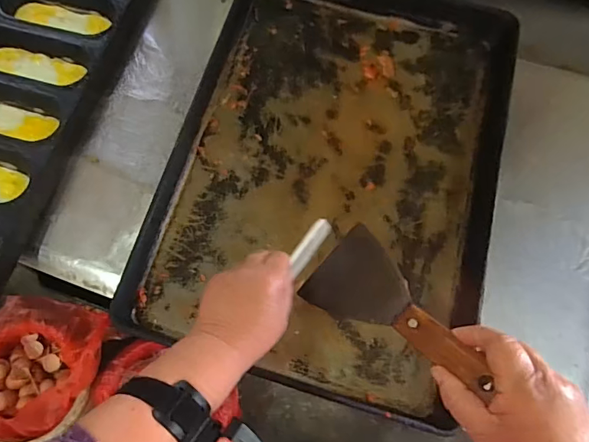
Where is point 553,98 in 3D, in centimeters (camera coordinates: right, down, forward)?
(36.5, -17.4, 77.4)

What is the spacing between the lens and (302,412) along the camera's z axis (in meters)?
1.185

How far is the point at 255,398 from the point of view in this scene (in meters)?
1.139

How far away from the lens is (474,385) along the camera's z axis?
0.361m

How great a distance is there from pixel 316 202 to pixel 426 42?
32.9 centimetres

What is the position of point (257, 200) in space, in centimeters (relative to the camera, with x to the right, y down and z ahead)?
(-5.4, -2.6, 62.5)

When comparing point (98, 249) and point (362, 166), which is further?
point (362, 166)

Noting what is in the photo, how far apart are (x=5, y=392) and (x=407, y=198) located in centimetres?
94.3

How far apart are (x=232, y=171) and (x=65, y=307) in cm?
58.2

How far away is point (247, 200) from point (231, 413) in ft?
1.827

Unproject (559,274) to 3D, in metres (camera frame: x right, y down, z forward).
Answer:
(0.327, 0.072, 0.655)

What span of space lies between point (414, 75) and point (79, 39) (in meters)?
0.490

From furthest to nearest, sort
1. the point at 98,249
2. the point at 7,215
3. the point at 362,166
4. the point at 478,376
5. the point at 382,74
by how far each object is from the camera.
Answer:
the point at 382,74 > the point at 362,166 > the point at 98,249 > the point at 7,215 > the point at 478,376

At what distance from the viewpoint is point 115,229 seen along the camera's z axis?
1.925ft

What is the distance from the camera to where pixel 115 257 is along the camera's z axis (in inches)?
22.68

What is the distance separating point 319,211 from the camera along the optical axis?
0.637 metres

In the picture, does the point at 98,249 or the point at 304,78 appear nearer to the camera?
the point at 98,249

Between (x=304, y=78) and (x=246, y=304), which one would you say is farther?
(x=304, y=78)

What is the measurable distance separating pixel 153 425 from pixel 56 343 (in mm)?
801

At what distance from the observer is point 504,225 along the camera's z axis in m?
0.664

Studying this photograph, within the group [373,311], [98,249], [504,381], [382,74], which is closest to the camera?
[504,381]

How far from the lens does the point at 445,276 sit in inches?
24.31

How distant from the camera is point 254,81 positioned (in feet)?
2.316
